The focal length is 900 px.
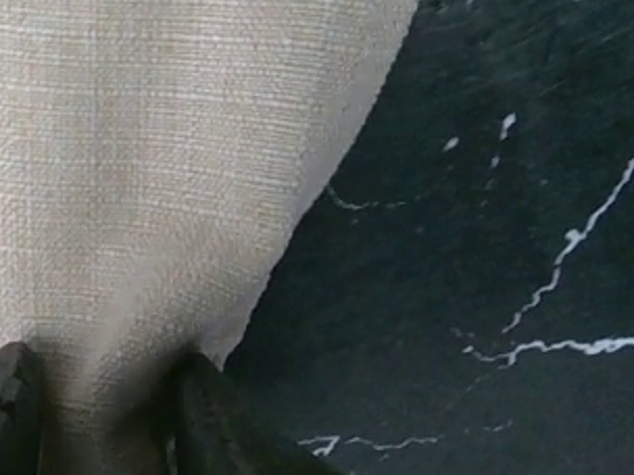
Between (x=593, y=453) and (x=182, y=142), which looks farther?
(x=593, y=453)

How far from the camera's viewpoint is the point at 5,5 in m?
0.126

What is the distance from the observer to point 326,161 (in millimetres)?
142

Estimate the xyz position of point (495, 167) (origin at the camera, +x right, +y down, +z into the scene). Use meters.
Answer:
(0.026, -0.011, 0.147)

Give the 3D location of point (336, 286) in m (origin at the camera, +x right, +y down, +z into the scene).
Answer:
(0.003, 0.008, 0.150)

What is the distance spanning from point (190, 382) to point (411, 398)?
47 millimetres

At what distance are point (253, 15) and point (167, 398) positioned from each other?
0.061 m

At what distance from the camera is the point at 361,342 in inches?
6.03

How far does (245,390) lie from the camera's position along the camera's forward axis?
153mm

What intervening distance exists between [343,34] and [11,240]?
0.194 feet

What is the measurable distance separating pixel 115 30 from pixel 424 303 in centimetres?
6.6

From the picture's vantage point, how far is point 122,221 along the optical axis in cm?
13.8

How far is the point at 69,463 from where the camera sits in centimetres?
14.2

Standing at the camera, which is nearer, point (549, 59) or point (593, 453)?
point (549, 59)

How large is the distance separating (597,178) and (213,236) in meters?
0.059

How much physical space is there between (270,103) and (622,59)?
52mm

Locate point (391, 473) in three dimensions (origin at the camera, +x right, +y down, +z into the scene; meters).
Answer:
(0.012, 0.041, 0.161)

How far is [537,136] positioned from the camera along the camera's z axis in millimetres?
147

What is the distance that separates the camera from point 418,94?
14.3 cm

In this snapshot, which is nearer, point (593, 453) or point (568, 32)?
point (568, 32)

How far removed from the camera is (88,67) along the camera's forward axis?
0.130 meters
